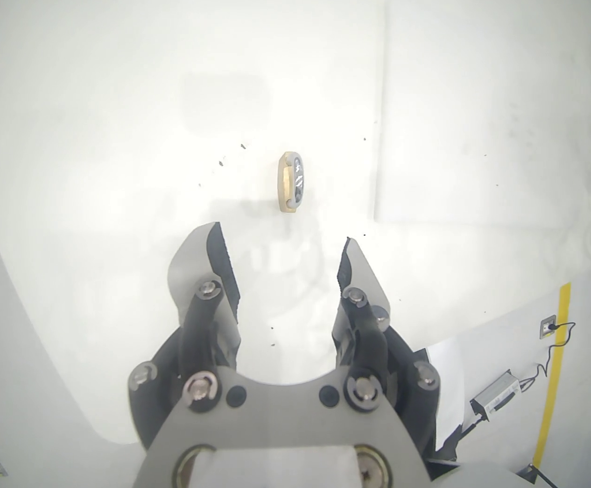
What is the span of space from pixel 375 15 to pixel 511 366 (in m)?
1.704

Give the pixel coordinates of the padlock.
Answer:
[290, 183]

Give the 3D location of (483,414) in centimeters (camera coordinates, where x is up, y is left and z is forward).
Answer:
(-90.2, -99.8, 110.4)

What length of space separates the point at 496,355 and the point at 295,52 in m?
1.570

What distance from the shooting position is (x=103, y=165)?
16.9 cm

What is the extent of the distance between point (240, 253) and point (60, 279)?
0.158m

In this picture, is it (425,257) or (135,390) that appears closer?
(135,390)

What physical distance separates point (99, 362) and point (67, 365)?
0.032m

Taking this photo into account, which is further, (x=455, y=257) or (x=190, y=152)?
(x=455, y=257)

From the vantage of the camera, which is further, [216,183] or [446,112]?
[446,112]

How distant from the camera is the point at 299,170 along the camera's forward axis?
138 millimetres

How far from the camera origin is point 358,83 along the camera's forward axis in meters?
0.195

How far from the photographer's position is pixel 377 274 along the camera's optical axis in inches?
9.11

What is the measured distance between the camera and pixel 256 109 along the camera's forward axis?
0.184 m

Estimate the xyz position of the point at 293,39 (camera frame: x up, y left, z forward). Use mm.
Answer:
(172, 2, 179)

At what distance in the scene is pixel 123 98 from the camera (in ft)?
0.536

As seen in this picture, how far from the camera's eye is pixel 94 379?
0.645 ft

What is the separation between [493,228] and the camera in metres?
0.248
